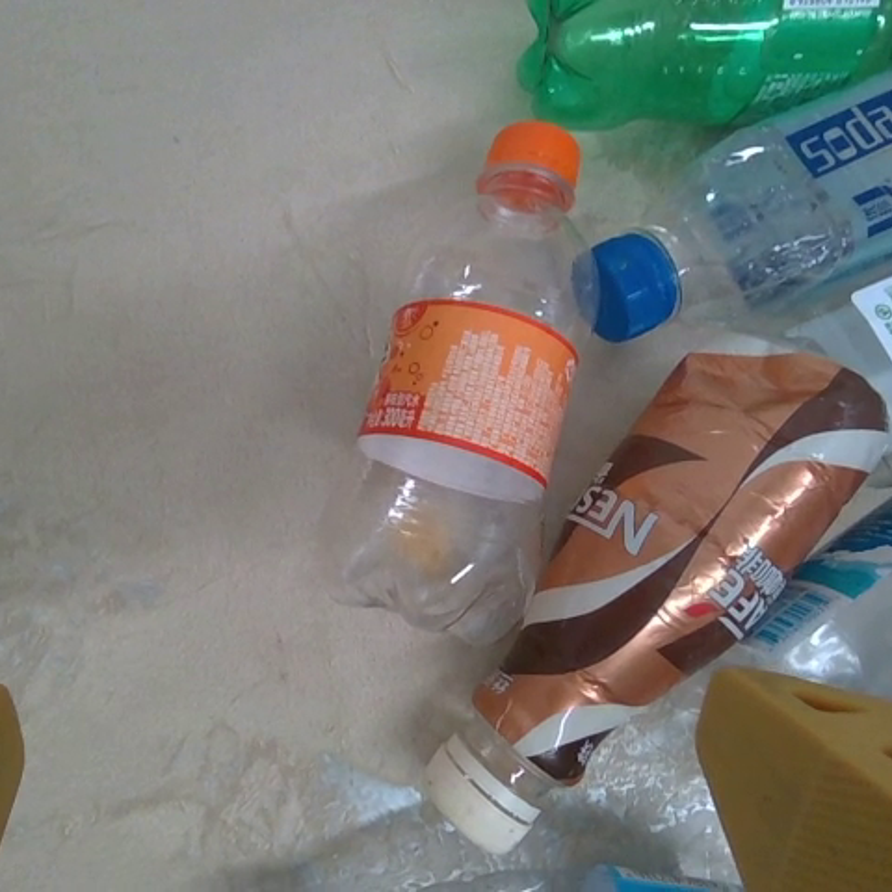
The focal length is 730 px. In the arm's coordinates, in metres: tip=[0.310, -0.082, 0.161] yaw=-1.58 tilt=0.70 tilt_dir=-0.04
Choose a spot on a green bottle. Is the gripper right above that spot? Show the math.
Green bottle: at (610, 64)
Where the gripper would land: (338, 654)
Error right in the image ≈ 0.086 m
Error up in the image ≈ 0.188 m
Image right, in the arm's axes = (cos(yaw), sin(yaw)) = (cos(-1.58), sin(-1.58)) = (-0.009, -1.000)
Image up, in the arm's axes = (-sin(yaw), cos(yaw)) = (1.000, -0.009)
Move = error right * image right + error up * image up = 0.086 * (-0.009, -1.000) + 0.188 * (1.000, -0.009) = (0.187, -0.088) m
Goal = tip + move = (0.310, -0.082) + (0.187, -0.088) = (0.497, -0.170) m
Length of the move = sqrt(0.187^2 + (-0.088)^2) = 0.207 m
Lined up (within 0.02 m)? 0.207 >= 0.02, so no
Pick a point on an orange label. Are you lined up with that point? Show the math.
Orange label: at (474, 376)
Where the gripper would land: (338, 654)
Error right in the image ≈ 0.035 m
Error up in the image ≈ 0.074 m
Image right, in the arm's axes = (cos(yaw), sin(yaw)) = (cos(-1.58), sin(-1.58)) = (-0.009, -1.000)
Image up, in the arm's axes = (-sin(yaw), cos(yaw)) = (1.000, -0.009)
Move = error right * image right + error up * image up = 0.035 * (-0.009, -1.000) + 0.074 * (1.000, -0.009) = (0.074, -0.036) m
Goal = tip + move = (0.310, -0.082) + (0.074, -0.036) = (0.384, -0.118) m
Length of the move = sqrt(0.074^2 + (-0.036)^2) = 0.082 m
Lined up (within 0.02 m)? 0.082 >= 0.02, so no
